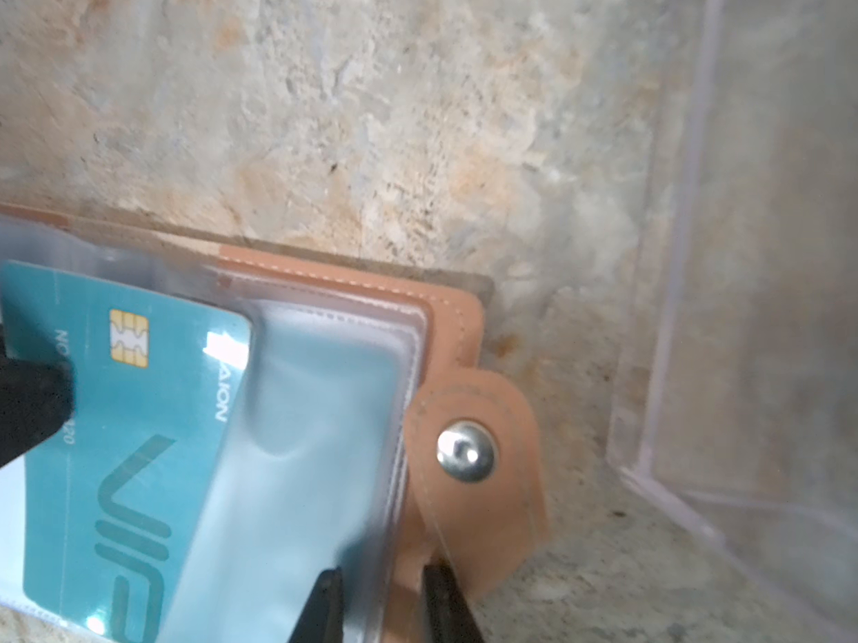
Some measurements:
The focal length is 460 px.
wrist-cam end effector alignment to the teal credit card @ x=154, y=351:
5 cm to the left / 4 cm up.
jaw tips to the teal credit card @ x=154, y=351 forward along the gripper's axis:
3 cm.
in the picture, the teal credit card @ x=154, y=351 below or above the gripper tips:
Above.
